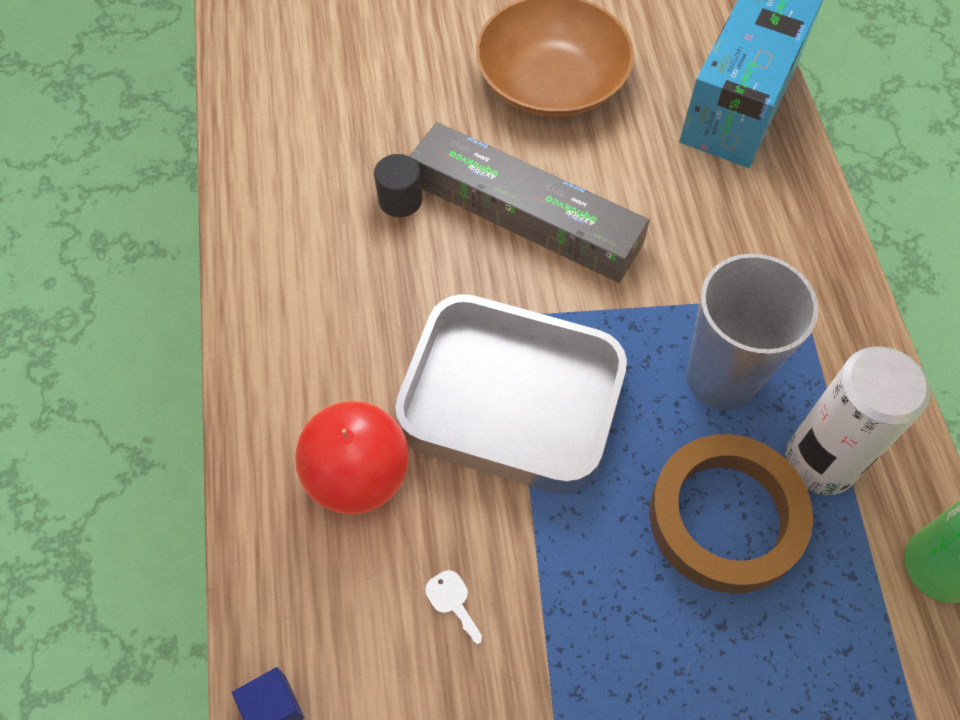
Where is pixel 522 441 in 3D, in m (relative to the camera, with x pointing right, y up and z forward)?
(0.031, -0.060, 0.710)

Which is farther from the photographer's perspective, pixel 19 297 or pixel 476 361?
pixel 19 297

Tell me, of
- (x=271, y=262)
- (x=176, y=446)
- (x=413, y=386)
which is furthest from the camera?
(x=176, y=446)

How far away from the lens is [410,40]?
2.962ft

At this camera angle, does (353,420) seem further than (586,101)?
No

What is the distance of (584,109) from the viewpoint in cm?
82.2

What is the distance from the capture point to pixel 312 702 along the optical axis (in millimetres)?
630

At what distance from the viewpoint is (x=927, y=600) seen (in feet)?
2.166

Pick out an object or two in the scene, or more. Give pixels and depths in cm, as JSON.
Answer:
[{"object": "cup", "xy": [750, 317], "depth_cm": 70.6}]

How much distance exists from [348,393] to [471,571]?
16.6 centimetres

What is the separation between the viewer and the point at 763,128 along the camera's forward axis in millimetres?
787

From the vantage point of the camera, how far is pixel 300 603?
25.96 inches

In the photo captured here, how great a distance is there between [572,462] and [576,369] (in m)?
0.076

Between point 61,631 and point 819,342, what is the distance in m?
1.014

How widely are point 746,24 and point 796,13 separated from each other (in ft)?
0.149

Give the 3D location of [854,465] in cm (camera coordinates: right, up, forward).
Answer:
(24.7, -7.0, 63.7)

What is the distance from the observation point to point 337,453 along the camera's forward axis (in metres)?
0.635

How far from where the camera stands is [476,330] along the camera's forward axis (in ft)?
2.471
